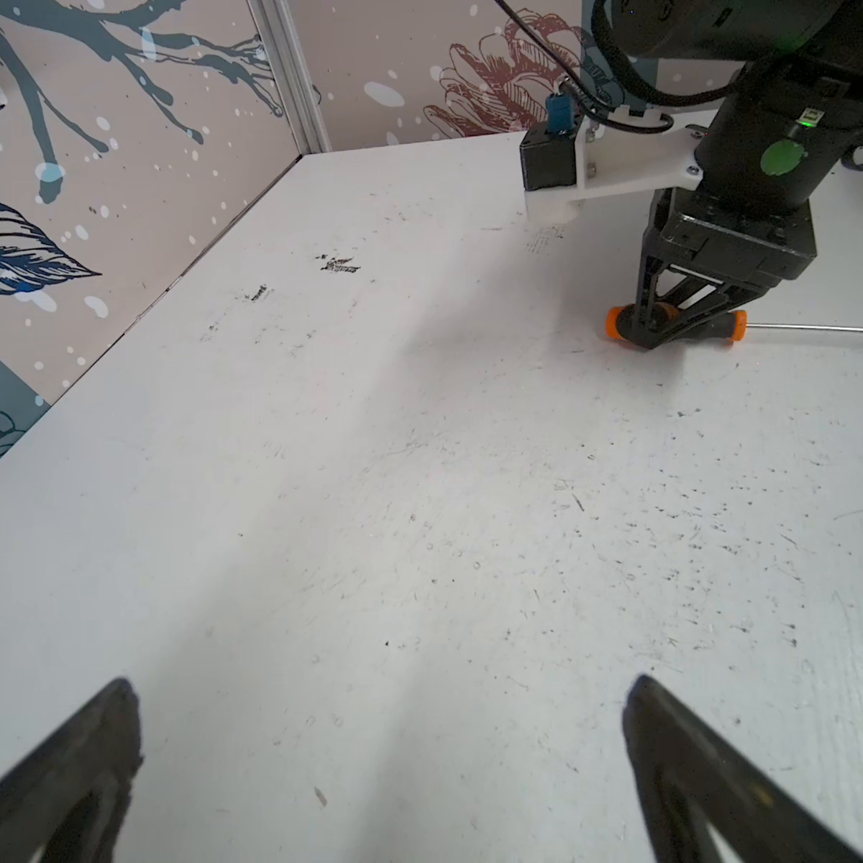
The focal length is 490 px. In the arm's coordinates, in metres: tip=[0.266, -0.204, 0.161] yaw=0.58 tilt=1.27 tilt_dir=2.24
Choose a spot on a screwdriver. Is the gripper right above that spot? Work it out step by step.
Screwdriver: pixel (713, 331)
Going straight down, the gripper lands at: (478, 827)
Offset right in the picture ~ 0.196 m
Offset up in the picture ~ 0.234 m
Picture right, in the arm's axes = (cos(yaw), sin(yaw)) = (cos(0.58), sin(0.58)) = (0.836, 0.548)
Picture up, in the arm's axes = (-sin(yaw), cos(yaw)) = (-0.548, 0.836)
Move = offset right * picture right + offset up * picture up = 0.196 * (0.836, 0.548) + 0.234 * (-0.548, 0.836) = (0.036, 0.303) m
Target = tip + move = (0.266, -0.204) + (0.036, 0.303) = (0.302, 0.099) m
Length of the move = sqrt(0.036**2 + 0.303**2) = 0.305 m
Lined up (within 0.02 m)? 0.305 >= 0.02, so no
